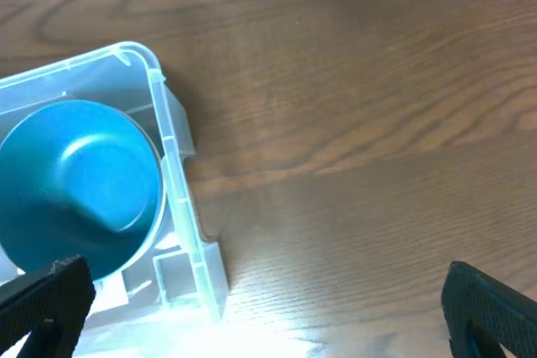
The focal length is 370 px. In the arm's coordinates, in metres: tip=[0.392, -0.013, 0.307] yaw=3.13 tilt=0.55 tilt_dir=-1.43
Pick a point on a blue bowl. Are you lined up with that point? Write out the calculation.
Blue bowl: pixel (77, 188)
Where the gripper would land: (290, 217)
Gap right in the picture ≈ -0.228 m
Gap up in the picture ≈ 0.030 m
Picture right, in the arm's axes = (cos(yaw), sin(yaw)) = (cos(3.13), sin(3.13)) = (-1.000, 0.012)
Picture up, in the arm's axes = (-sin(yaw), cos(yaw)) = (-0.012, -1.000)
Move = gap right × picture right + gap up × picture up = -0.228 × (-1.000, 0.012) + 0.030 × (-0.012, -1.000) = (0.228, -0.033) m
Goal = tip + move = (0.392, -0.013) + (0.228, -0.033) = (0.620, -0.046) m
Distance to move = √(0.228² + (-0.033)²) = 0.230 m
Lined up (within 0.02 m)? 0.230 ≥ 0.02, so no
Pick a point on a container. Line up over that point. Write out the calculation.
Container: pixel (158, 301)
Where the gripper would land: (290, 217)
Gap right in the picture ≈ -0.149 m
Gap up in the picture ≈ -0.096 m
Picture right, in the arm's axes = (cos(yaw), sin(yaw)) = (cos(3.13), sin(3.13)) = (-1.000, 0.012)
Picture up, in the arm's axes = (-sin(yaw), cos(yaw)) = (-0.012, -1.000)
Move = gap right × picture right + gap up × picture up = -0.149 × (-1.000, 0.012) + (-0.096) × (-0.012, -1.000) = (0.150, 0.094) m
Goal = tip + move = (0.392, -0.013) + (0.150, 0.094) = (0.542, 0.081) m
Distance to move = √(0.150² + 0.094²) = 0.177 m
Lined up before moving (within 0.02 m)? 0.177 ≥ 0.02, so no
